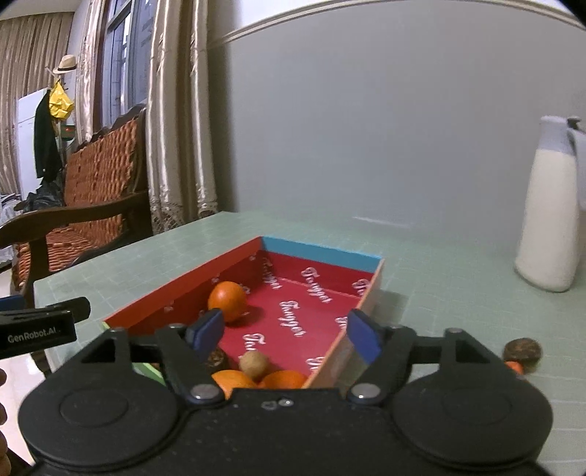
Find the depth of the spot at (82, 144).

1406 mm.

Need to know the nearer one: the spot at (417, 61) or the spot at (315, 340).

The spot at (315, 340).

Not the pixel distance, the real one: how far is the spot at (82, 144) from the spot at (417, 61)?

1998 mm.

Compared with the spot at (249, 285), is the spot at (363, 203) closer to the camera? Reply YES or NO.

NO.

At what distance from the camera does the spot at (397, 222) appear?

542 mm.

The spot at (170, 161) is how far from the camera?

698 mm.

